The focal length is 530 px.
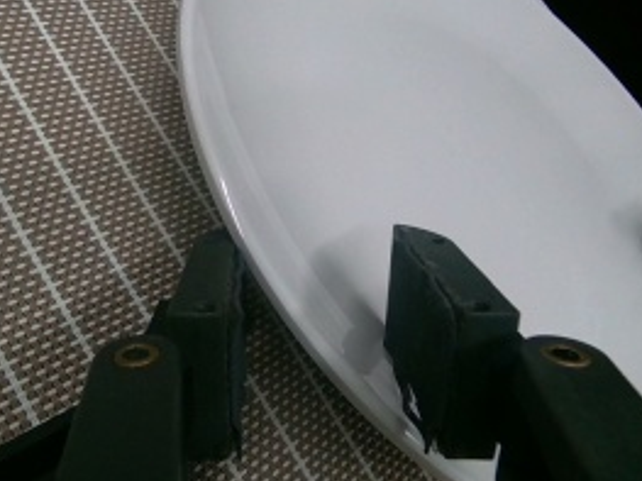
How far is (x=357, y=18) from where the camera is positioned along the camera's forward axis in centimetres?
16.7

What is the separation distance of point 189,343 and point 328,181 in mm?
66

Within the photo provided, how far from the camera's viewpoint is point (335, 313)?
99 mm

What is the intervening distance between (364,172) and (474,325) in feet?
0.245

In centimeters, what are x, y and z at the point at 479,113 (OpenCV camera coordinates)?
(5.3, -4.3, 18.5)

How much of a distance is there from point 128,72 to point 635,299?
16.8 centimetres

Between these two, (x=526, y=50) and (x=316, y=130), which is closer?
(x=316, y=130)

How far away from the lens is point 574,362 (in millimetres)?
72

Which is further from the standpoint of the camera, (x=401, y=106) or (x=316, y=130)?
(x=401, y=106)

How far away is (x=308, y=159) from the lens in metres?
0.125

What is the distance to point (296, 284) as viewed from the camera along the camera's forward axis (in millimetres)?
95

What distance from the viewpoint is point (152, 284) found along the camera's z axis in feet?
0.341

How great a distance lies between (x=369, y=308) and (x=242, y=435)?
0.116 ft

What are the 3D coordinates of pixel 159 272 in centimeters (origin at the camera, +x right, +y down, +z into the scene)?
(-3.3, 0.6, 10.5)

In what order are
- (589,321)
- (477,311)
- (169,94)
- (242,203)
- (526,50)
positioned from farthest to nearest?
(526,50)
(589,321)
(169,94)
(242,203)
(477,311)

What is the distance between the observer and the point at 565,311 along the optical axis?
16.1 centimetres

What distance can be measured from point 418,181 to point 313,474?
3.35 inches

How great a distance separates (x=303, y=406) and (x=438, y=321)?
0.045m

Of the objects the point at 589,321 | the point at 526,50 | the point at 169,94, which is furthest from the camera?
the point at 526,50

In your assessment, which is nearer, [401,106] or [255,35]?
[255,35]

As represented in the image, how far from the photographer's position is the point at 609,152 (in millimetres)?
212

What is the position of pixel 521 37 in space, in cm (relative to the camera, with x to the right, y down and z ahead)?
(7.6, -7.8, 21.0)

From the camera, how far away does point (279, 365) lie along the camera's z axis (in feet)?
0.368
